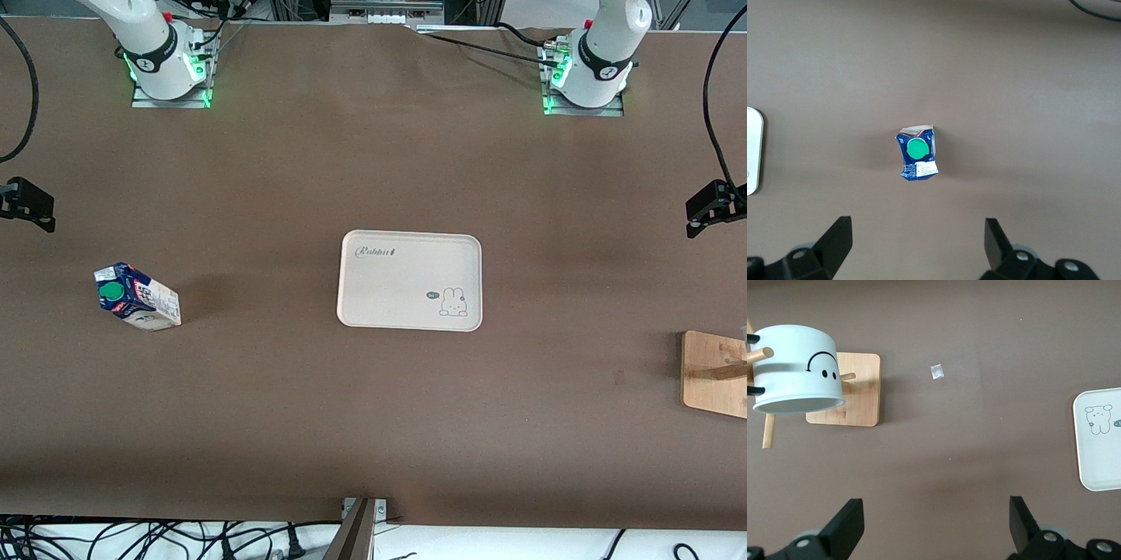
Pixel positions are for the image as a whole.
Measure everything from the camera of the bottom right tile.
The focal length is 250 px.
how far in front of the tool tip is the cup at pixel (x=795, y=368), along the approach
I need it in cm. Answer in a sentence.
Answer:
Looking down the gripper's axis, the fingertips are behind the cup at pixel (x=795, y=368) by 10.9 cm.
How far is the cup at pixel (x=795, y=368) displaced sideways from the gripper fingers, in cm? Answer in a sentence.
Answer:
The off-center distance of the cup at pixel (x=795, y=368) from the gripper centerline is 16.1 cm to the left.
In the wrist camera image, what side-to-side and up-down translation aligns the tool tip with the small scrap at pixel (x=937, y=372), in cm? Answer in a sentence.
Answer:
The alignment correction needed for the small scrap at pixel (x=937, y=372) in the end effector's frame is 2.6 cm to the left and 11.0 cm up.
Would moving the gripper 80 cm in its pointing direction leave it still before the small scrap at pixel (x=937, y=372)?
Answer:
No
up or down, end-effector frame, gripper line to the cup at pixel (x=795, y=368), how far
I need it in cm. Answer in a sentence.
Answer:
Looking through the wrist camera, the vertical separation between the gripper's forward line and the cup at pixel (x=795, y=368) is 9.7 cm up.
